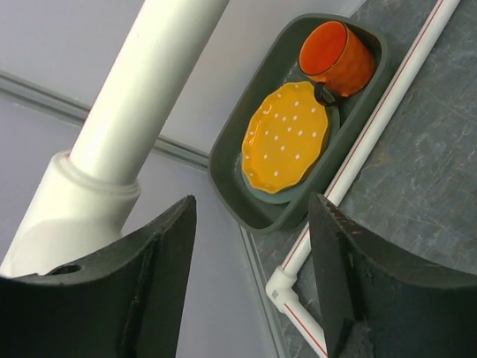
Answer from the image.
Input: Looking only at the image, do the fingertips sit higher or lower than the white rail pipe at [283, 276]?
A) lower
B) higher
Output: B
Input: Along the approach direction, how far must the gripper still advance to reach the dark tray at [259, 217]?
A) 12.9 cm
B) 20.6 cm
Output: B
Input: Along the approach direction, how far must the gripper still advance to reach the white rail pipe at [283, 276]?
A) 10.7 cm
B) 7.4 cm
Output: A
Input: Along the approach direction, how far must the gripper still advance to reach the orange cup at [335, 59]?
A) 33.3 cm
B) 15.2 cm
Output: A
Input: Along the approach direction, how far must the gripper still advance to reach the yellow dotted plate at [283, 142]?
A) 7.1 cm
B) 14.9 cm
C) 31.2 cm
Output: C
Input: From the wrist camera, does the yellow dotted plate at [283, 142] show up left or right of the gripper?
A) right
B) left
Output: A
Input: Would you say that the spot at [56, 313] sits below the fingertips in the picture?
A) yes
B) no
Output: A
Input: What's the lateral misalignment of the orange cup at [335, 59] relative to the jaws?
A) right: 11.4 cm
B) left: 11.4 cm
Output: A
